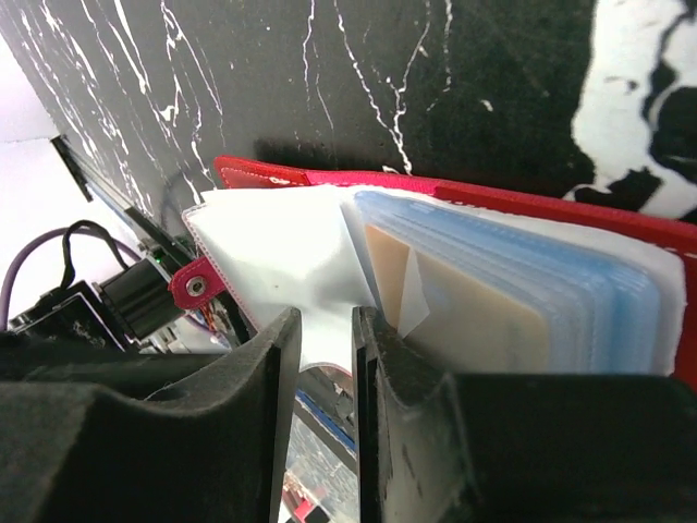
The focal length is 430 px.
I need to know which is nearer the camera, the point at (x=433, y=34) or the point at (x=523, y=498).
the point at (x=523, y=498)
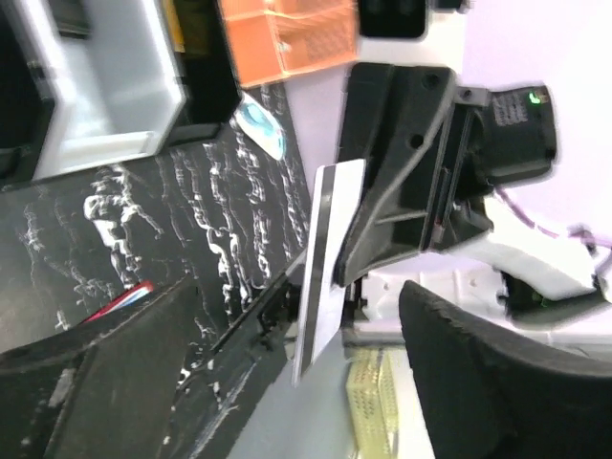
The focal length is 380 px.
I need to know which is nearer the camera, the point at (x=134, y=229) or the point at (x=232, y=178).
the point at (x=134, y=229)
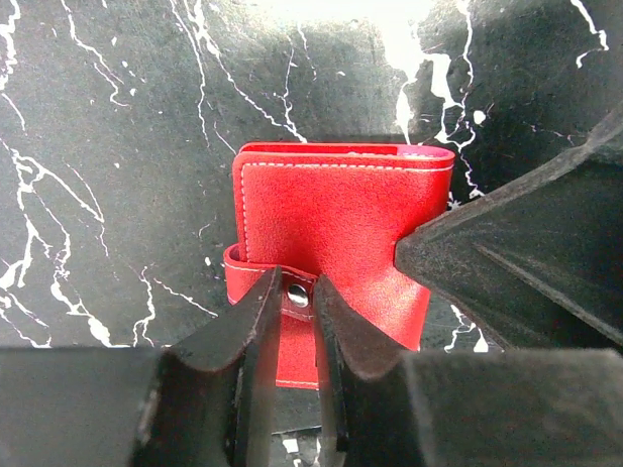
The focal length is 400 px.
I need to know which is nearer the camera, the point at (x=576, y=235) or the point at (x=59, y=169).
the point at (x=576, y=235)
